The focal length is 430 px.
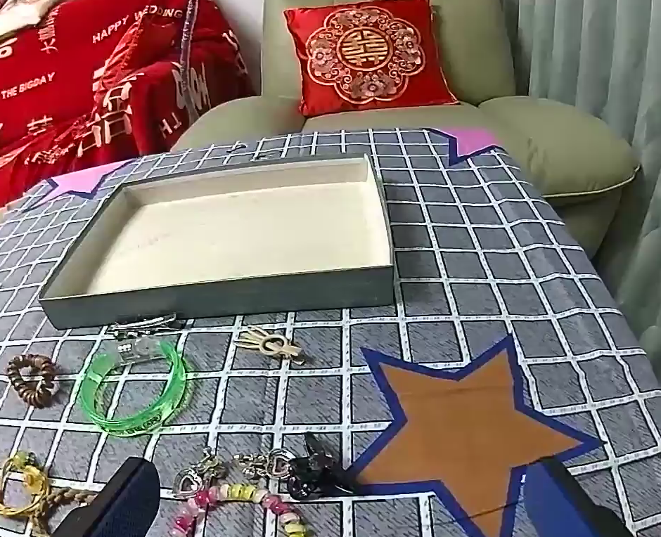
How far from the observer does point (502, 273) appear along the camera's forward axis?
341 mm

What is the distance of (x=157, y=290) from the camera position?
299 mm

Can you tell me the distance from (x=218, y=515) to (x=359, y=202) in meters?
0.325

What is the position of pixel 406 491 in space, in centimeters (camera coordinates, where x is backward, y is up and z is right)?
(-19.9, -11.4, 4.0)

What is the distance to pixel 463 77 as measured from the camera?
1.128 m

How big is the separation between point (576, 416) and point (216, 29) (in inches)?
66.67

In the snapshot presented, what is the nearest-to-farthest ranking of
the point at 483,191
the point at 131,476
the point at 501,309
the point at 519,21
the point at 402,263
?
1. the point at 131,476
2. the point at 501,309
3. the point at 402,263
4. the point at 483,191
5. the point at 519,21

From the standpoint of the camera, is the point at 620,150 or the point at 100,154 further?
the point at 100,154

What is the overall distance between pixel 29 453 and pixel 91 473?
5.2 cm

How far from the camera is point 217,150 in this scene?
0.612 m

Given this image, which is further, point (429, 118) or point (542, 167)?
point (429, 118)

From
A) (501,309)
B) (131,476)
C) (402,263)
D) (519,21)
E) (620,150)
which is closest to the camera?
(131,476)

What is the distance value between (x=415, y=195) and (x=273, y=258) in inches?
6.89

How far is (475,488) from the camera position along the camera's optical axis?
19.6 cm

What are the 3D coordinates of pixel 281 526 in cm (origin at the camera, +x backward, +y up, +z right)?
(-18.8, -12.8, -2.5)

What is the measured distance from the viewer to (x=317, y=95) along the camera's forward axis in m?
1.073

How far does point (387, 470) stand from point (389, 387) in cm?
5.7

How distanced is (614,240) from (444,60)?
26.39 inches

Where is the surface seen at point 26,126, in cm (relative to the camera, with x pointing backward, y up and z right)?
(-143.3, 65.9, -126.8)

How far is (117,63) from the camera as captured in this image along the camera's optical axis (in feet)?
3.460

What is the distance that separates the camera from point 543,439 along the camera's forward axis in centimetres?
21.5

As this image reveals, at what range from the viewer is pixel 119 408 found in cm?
25.3

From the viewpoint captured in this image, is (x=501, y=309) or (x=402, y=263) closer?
(x=501, y=309)
